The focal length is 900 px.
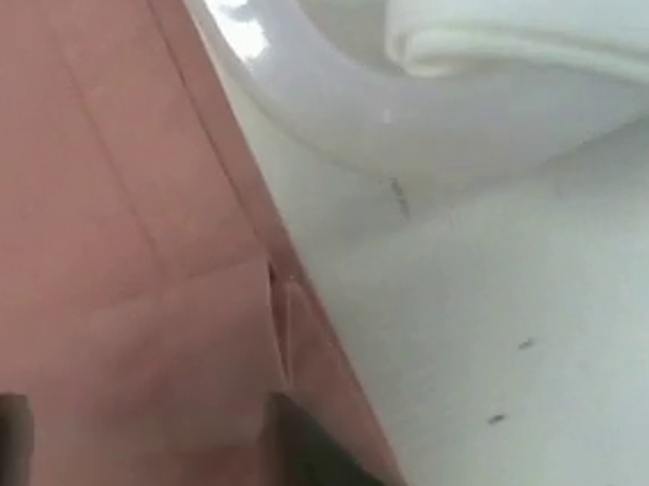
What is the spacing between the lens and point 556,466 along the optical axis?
0.253m

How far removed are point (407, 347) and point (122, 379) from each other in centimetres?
7.7

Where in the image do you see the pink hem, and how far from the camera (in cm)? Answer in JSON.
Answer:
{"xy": [140, 51], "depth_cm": 22.8}

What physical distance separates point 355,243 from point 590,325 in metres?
0.068

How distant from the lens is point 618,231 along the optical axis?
0.252 metres

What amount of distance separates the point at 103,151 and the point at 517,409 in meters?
0.131

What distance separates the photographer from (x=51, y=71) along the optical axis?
225 millimetres

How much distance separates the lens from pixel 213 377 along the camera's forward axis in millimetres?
236

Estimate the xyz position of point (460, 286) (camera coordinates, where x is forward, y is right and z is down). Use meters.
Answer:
(0.246, 0.035, 0.012)

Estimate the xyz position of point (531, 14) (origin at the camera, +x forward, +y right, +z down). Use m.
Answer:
(0.139, 0.029, -0.033)

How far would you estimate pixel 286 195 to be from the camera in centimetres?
23.7

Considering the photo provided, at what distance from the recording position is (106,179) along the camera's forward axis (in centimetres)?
22.8

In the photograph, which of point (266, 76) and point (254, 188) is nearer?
point (266, 76)

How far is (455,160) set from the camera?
0.140 meters

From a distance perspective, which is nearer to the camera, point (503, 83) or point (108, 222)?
point (503, 83)

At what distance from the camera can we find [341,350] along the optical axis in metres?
0.242

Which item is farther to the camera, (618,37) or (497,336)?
(497,336)

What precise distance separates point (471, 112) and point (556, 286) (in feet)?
0.397
